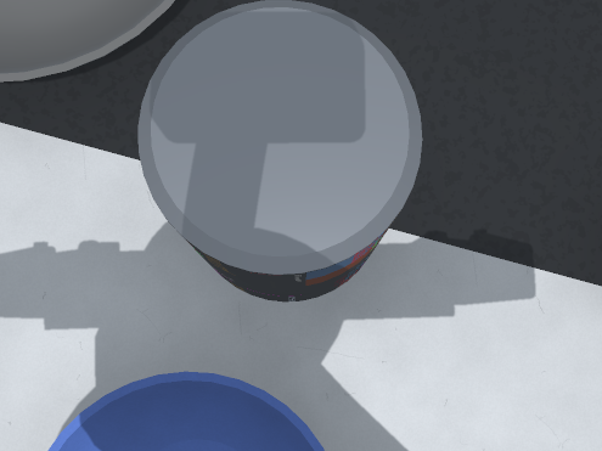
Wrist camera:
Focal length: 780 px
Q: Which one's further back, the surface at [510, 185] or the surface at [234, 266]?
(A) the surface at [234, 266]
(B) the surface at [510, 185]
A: (B)
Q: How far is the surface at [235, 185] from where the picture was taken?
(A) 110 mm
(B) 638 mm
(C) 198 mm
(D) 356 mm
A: (C)
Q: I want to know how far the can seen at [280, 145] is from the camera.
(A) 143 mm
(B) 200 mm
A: (B)
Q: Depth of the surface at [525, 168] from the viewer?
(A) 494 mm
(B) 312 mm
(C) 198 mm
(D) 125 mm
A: (B)
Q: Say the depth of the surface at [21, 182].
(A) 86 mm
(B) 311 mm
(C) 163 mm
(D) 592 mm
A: (B)
